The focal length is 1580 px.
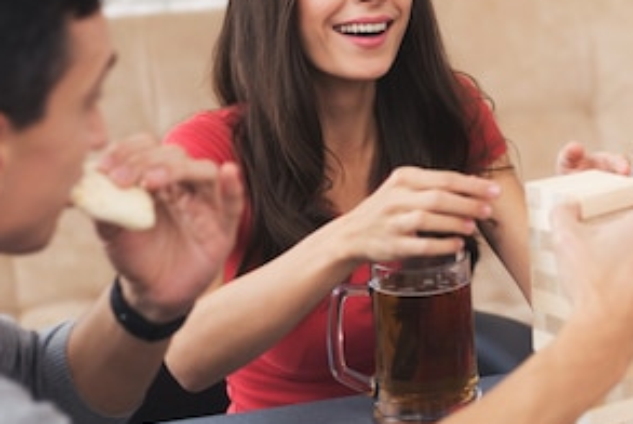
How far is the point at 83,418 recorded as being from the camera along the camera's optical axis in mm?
1675

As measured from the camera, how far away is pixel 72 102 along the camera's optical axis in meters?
1.25

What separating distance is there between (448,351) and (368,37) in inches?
25.2

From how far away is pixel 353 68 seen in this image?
7.17 ft

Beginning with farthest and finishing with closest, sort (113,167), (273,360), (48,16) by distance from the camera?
1. (273,360)
2. (113,167)
3. (48,16)

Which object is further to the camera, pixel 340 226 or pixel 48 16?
pixel 340 226

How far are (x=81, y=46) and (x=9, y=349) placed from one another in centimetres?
51

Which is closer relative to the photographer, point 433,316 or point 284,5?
point 433,316

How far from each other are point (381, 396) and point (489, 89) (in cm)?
209

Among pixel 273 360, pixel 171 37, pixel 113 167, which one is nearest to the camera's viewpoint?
pixel 113 167

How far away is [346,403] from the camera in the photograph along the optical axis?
1794 millimetres

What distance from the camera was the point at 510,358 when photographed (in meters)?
2.39

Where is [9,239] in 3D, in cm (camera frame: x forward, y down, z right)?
(130, 2, -25)

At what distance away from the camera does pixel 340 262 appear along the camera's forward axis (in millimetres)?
1699

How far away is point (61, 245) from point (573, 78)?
4.11ft

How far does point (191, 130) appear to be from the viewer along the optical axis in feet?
7.06

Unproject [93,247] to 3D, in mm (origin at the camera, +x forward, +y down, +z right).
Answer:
(3583, 78, -492)

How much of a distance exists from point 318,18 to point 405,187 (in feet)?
2.10

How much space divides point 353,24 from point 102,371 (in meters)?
0.72

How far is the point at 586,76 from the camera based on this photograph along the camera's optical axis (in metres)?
3.76

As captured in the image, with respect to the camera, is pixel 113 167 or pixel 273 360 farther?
pixel 273 360

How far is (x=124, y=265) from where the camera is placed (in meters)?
1.58

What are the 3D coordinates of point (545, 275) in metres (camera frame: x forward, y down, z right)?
(1.51, 0.06, 0.22)
